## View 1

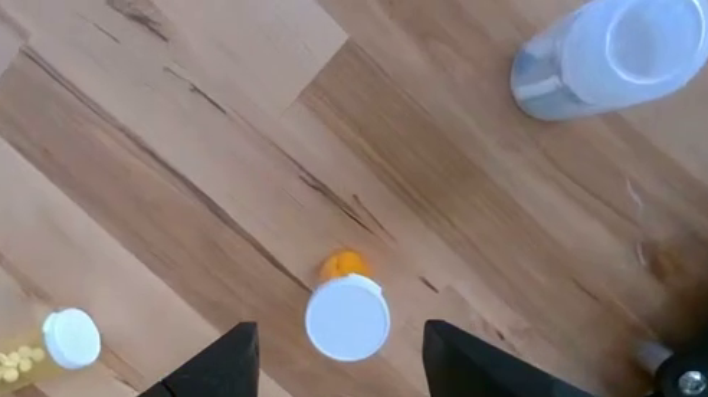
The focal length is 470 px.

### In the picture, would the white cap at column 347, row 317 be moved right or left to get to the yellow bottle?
left

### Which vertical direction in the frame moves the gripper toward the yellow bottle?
down

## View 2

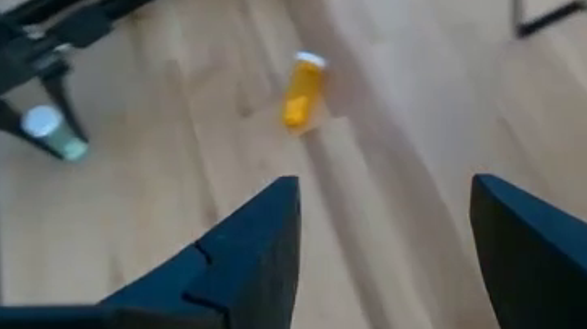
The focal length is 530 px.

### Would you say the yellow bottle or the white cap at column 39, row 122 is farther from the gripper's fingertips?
white cap

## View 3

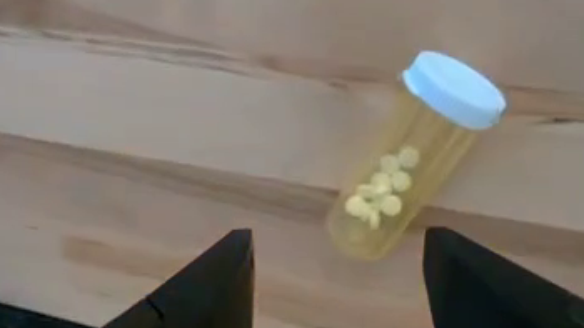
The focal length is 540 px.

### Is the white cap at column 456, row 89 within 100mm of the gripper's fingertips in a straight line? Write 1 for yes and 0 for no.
1

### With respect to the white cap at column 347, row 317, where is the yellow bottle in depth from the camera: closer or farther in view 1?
farther

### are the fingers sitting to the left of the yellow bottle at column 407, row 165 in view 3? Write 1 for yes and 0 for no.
1

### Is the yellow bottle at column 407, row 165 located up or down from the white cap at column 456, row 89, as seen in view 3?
down

